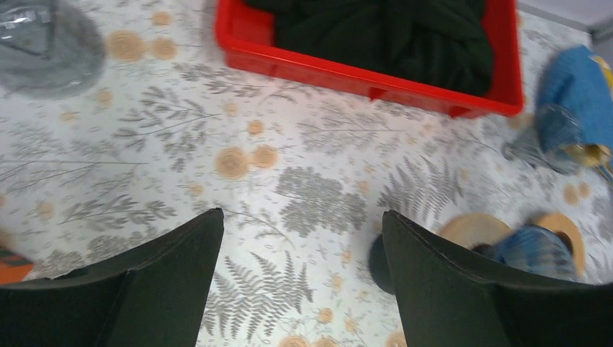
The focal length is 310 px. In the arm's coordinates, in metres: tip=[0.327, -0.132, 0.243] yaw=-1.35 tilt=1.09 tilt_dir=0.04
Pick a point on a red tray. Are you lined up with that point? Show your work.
Red tray: at (243, 23)
Going straight down, the gripper lands at: (240, 227)
Offset right in the image: about -0.008 m
Offset up in the image: about 0.262 m
Image right, in the arm's axes = (cos(yaw), sin(yaw)) = (cos(-1.35), sin(-1.35)) = (0.219, -0.976)
Image up, in the arm's axes = (-sin(yaw), cos(yaw)) = (0.976, 0.219)
Move = offset right * image right + offset up * image up = -0.008 * (0.219, -0.976) + 0.262 * (0.976, 0.219) = (0.254, 0.065) m
New position = tip + move = (0.327, -0.132) + (0.254, 0.065) = (0.581, -0.067) m
Length of the move = sqrt(0.254^2 + 0.065^2) = 0.262 m
Lined up (within 0.02 m)? 0.262 >= 0.02, so no
